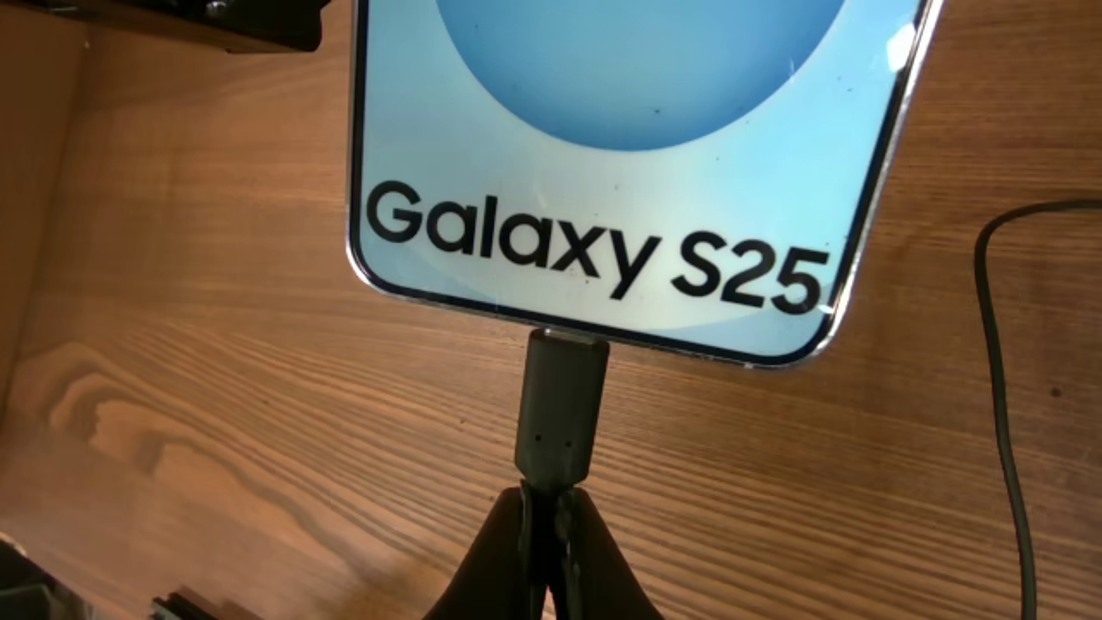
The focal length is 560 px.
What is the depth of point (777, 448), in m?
0.286
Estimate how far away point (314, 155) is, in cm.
48.1
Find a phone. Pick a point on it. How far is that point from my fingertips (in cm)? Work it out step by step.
Where the fingertips would meet: at (544, 513), depth ≈ 9.5 cm
Phone: at (622, 152), depth ≈ 7.1 cm
Ahead = object depth - fingertip depth = 7.1 - 9.5 = -2.4 cm
Right of the fingertips ≈ 1.0 cm
Down from the fingertips ≈ -5.5 cm
Straight-line distance = sqrt(ahead^2 + right^2 + down^2) = sqrt((-2.4)^2 + 1.0^2 + (-5.5)^2) = 6.1 cm
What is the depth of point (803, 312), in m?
0.071
